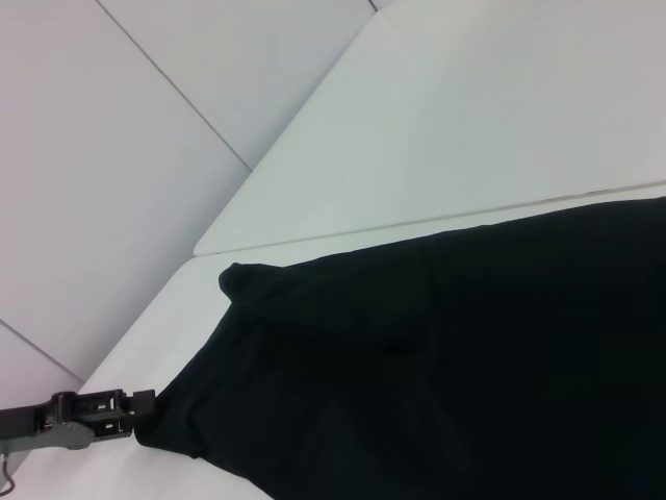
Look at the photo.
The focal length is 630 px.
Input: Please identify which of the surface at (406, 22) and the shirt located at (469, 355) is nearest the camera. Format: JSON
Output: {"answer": "shirt located at (469, 355)"}
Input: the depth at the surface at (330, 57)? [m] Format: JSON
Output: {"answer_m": 1.094}
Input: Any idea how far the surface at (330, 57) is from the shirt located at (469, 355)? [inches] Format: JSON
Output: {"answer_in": 32.3}
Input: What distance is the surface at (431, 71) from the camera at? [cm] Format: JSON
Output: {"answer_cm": 78.2}
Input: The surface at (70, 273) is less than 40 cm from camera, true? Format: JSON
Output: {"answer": false}
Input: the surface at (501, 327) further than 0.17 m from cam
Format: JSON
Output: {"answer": true}
